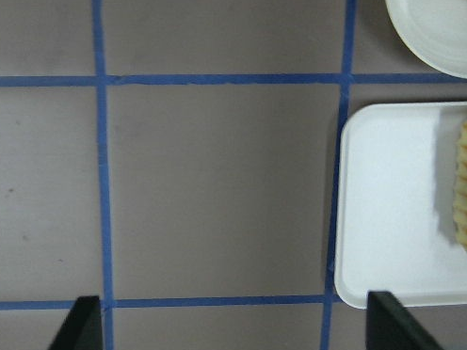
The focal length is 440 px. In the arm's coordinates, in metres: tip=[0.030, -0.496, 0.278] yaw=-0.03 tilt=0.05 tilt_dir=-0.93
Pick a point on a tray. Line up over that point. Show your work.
Tray: pixel (398, 246)
Going straight down, the gripper lands at: (203, 161)
Gap right in the image ≈ 0.207 m
Gap up in the image ≈ -0.099 m
Image right, in the arm's axes = (cos(yaw), sin(yaw)) = (cos(-0.03), sin(-0.03)) = (1.000, -0.030)
Image up, in the arm's axes = (-sin(yaw), cos(yaw)) = (0.030, 1.000)
Move = gap right · image right + gap up · image up = 0.207 · (1.000, -0.030) + (-0.099) · (0.030, 1.000) = (0.204, -0.105) m
New position = tip + move = (0.030, -0.496) + (0.204, -0.105) = (0.234, -0.601) m
Distance to move = √(0.204² + (-0.105)²) = 0.229 m
Lined up before moving (within 0.02 m)? 0.229 ≥ 0.02, so no
